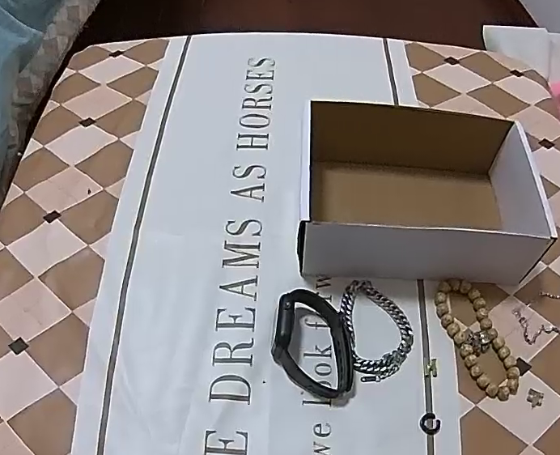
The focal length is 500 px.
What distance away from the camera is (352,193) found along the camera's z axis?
417 millimetres

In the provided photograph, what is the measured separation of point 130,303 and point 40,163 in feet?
0.64

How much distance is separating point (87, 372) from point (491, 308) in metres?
0.31

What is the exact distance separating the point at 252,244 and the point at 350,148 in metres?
0.12

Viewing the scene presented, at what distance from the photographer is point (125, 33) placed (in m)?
1.35

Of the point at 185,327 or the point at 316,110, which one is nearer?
the point at 185,327

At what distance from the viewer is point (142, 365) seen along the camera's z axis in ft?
1.09

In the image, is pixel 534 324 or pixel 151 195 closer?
pixel 534 324

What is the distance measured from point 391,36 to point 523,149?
43.07 inches

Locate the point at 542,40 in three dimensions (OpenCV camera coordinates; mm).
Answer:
(591, -460, 977)

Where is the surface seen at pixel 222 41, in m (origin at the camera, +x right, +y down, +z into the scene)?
(-0.065, -0.219, 0.551)

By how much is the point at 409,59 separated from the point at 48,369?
1.574 ft

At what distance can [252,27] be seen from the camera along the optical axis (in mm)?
1345

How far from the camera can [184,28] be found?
135.0 cm

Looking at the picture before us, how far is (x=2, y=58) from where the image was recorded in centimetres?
45.4

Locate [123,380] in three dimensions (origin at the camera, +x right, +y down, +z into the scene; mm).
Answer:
(-111, 105, 327)

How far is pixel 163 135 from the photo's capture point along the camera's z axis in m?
0.46

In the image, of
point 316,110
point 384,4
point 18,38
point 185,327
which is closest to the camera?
point 185,327

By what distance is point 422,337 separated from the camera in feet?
1.14

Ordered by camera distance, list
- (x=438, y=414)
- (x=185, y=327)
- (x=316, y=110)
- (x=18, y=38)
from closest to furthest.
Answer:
(x=438, y=414) < (x=185, y=327) < (x=316, y=110) < (x=18, y=38)

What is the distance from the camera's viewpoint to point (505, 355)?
331 millimetres

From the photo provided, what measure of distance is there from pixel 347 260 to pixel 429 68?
0.29m

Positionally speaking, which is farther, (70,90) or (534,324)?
(70,90)
